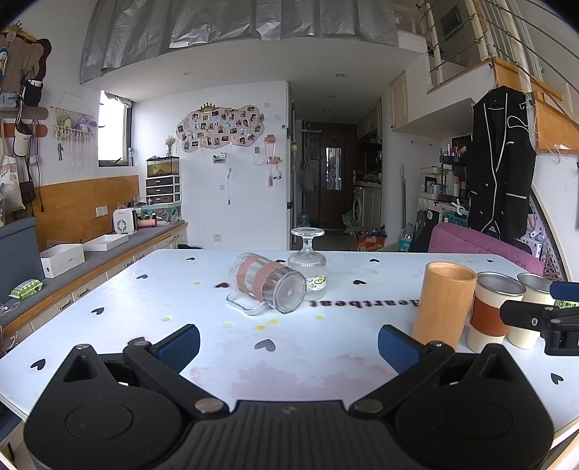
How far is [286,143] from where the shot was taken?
2441 mm

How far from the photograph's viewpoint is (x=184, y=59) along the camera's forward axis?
1515 millimetres

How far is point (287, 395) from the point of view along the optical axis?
10.32 inches

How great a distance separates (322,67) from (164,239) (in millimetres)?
2054

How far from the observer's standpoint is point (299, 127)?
401.9cm

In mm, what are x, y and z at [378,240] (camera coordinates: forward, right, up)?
(2774, 959, 241)

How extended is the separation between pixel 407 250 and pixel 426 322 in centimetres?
213.0

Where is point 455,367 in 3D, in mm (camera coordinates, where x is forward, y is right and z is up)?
(80, 61, -38)

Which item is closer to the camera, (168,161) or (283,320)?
(283,320)

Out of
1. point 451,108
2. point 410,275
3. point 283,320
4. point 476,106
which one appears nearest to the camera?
point 283,320

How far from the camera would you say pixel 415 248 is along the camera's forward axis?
203.8cm

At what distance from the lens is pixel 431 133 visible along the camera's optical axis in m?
1.973

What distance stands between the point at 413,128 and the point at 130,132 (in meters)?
2.902

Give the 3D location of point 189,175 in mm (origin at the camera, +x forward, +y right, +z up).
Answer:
(2552, -1016, 899)

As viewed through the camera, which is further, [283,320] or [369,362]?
[283,320]

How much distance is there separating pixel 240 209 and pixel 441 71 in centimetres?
218.2

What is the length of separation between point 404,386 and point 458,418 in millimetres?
20

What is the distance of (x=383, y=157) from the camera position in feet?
8.474

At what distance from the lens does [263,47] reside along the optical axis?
4.853ft

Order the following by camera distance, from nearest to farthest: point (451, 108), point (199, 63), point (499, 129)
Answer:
1. point (499, 129)
2. point (451, 108)
3. point (199, 63)

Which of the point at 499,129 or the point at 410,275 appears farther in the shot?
the point at 499,129

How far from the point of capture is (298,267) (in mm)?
472

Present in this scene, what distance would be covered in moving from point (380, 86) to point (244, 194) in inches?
70.70
